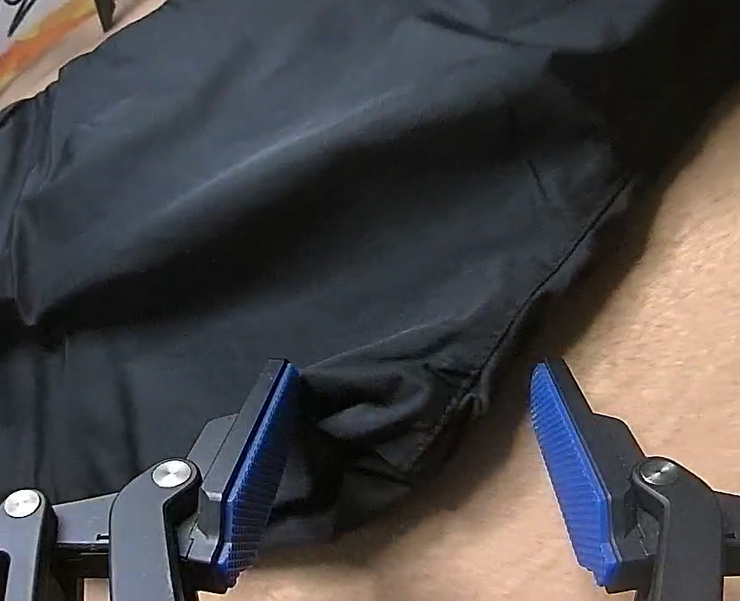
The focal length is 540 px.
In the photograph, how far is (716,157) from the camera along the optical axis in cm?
12.9

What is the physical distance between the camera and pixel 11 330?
16.6 centimetres

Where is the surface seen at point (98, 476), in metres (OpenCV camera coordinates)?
(-0.077, 0.052, 0.133)

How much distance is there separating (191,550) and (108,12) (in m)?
0.31

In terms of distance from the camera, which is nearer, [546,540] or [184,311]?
[546,540]

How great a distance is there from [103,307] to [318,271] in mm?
73

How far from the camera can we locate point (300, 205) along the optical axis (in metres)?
0.13

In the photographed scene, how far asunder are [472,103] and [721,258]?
7.7 cm

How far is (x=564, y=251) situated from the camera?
0.379 ft

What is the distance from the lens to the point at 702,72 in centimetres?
13.0

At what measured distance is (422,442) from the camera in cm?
10.8

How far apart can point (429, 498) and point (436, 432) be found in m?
0.02

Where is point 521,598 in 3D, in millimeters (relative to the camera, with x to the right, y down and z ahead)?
(31, 67, 102)

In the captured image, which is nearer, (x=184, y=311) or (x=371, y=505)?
(x=371, y=505)

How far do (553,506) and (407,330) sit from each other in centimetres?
5.2

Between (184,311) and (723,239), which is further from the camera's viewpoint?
(184,311)

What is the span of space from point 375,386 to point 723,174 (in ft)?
0.37

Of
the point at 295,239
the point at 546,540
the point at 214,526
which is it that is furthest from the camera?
the point at 295,239

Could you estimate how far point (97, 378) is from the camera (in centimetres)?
14.9

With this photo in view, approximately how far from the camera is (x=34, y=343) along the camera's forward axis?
0.537 ft

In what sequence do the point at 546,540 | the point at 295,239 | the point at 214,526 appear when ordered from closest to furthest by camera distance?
the point at 214,526
the point at 546,540
the point at 295,239

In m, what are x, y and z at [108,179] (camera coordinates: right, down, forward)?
(-0.092, -0.039, 0.167)

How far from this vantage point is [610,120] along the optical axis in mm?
121
